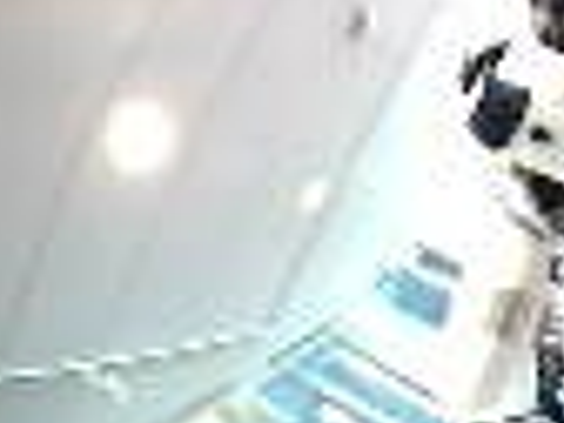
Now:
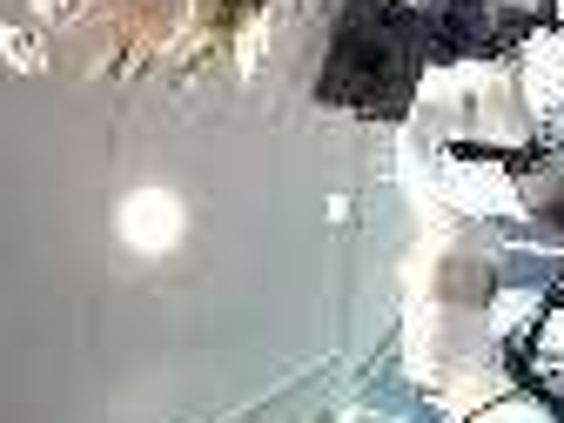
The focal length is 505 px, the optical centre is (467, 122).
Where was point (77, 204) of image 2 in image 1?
[80, 91]
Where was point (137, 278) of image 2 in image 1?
[108, 188]
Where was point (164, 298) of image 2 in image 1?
[125, 217]
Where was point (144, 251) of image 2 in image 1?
[123, 164]
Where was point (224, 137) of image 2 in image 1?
[241, 81]
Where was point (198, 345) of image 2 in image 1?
[138, 274]
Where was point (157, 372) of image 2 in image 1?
[90, 285]
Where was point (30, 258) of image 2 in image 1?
[16, 125]
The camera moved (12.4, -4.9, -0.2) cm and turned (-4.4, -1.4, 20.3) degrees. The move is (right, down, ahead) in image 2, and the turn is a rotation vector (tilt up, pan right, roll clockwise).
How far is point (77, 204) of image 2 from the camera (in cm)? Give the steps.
Match in image 1: (80, 91)
Lens distortion: too large to triangulate
Estimated depth ≈ 141.0 cm
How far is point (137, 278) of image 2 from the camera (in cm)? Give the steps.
Match in image 1: (108, 188)
Lens distortion: too large to triangulate
Estimated depth ≈ 166.1 cm
